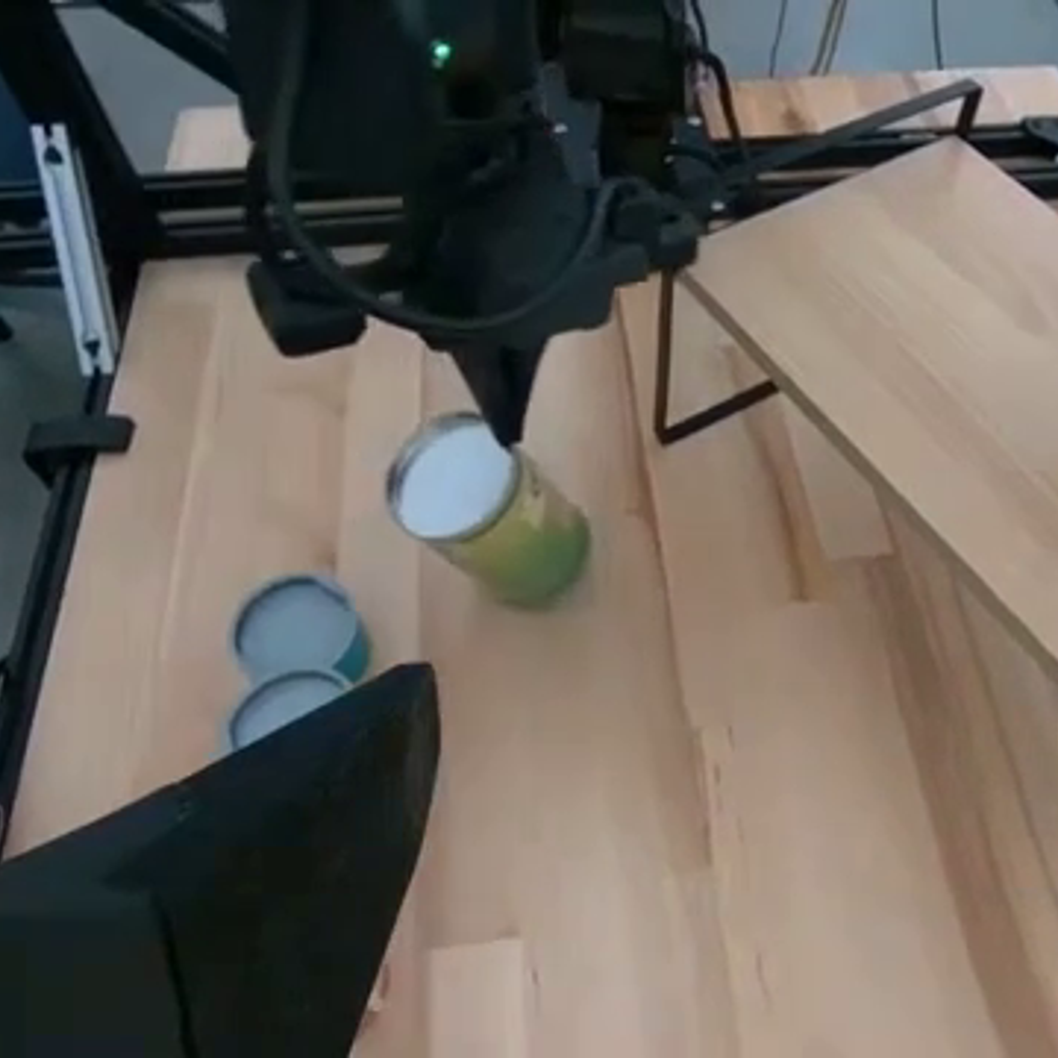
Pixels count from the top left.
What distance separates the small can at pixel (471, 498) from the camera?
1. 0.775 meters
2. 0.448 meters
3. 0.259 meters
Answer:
2.
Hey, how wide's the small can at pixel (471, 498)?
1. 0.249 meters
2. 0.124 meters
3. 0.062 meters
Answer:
3.
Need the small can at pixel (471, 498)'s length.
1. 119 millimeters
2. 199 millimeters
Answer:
1.
